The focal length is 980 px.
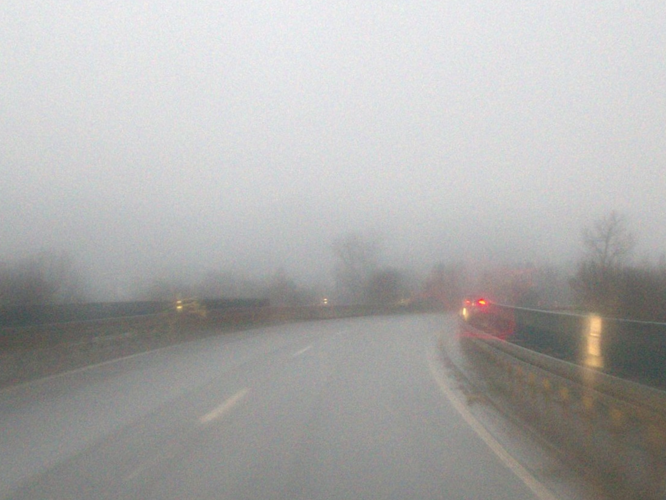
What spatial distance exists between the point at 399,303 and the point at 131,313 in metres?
50.2

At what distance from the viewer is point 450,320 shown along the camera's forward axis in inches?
1146

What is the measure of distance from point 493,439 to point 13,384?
790cm

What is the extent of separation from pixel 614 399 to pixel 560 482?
2.16m

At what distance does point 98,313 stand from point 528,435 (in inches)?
691

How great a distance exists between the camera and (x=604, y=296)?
10461mm

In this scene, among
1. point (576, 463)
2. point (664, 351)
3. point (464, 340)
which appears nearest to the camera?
point (576, 463)

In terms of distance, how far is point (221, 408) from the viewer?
1263 cm

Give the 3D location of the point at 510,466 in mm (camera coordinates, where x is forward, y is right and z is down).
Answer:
(9152, 1672, 1947)

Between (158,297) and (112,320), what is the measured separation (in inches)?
130

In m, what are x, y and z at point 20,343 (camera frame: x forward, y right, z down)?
(17.61, -5.63, 1.61)

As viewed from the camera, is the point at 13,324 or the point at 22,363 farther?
the point at 13,324

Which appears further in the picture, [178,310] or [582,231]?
[178,310]

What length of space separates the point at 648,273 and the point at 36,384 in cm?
970

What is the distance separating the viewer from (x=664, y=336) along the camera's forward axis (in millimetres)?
12002

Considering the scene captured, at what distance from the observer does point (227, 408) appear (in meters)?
12.9

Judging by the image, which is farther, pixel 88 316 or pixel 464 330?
pixel 464 330

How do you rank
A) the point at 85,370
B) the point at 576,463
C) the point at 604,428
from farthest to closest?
1. the point at 85,370
2. the point at 604,428
3. the point at 576,463

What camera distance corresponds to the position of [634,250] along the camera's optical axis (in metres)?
10.4

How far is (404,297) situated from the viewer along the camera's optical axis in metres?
78.0

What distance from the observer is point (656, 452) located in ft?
29.0

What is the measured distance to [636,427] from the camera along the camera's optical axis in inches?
406

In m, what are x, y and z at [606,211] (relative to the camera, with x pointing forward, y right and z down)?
(10.43, 2.91, -0.39)
